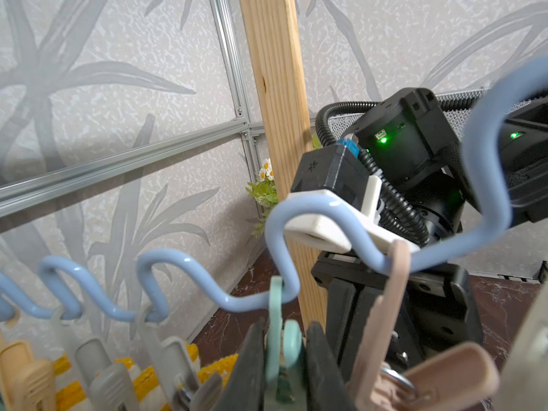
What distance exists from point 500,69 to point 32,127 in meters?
0.777

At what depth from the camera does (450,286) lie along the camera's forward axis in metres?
0.122

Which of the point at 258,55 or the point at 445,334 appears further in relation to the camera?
the point at 258,55

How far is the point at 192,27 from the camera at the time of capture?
0.548 m

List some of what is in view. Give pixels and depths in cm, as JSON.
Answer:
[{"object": "mint-green clip", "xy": [275, 320], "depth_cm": 7.9}]

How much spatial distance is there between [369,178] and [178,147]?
1.478 feet

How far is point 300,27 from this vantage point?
0.545 metres

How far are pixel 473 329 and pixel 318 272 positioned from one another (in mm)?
97

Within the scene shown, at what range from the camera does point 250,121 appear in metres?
0.694

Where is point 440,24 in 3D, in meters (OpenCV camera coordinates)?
(0.324, -0.329, 0.427)

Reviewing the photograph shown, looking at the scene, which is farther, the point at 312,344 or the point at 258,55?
the point at 258,55

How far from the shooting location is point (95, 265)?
1.319 feet

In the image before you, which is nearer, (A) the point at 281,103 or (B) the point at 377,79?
(A) the point at 281,103

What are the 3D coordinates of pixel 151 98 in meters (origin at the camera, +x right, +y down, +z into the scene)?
(-0.242, -0.201, 0.474)

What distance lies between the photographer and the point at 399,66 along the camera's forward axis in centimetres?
48.4

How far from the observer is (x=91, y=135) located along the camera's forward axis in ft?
1.283

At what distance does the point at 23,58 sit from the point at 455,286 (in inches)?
20.66

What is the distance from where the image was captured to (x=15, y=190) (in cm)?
29.3
